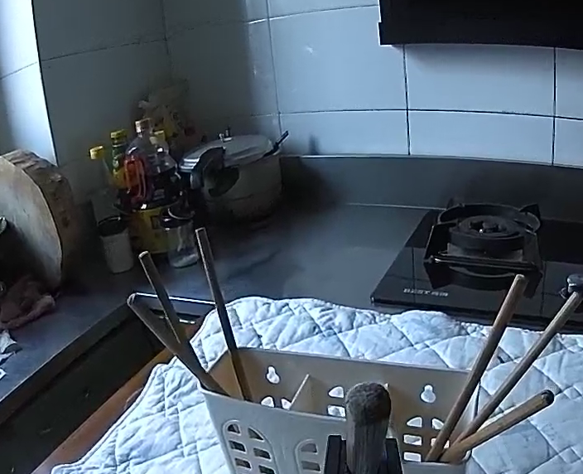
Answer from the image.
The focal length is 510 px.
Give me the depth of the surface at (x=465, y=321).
698 millimeters

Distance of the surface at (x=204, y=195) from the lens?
1164 millimeters

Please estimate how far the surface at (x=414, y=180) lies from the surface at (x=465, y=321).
515 millimeters

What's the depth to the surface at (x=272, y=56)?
1221 millimeters

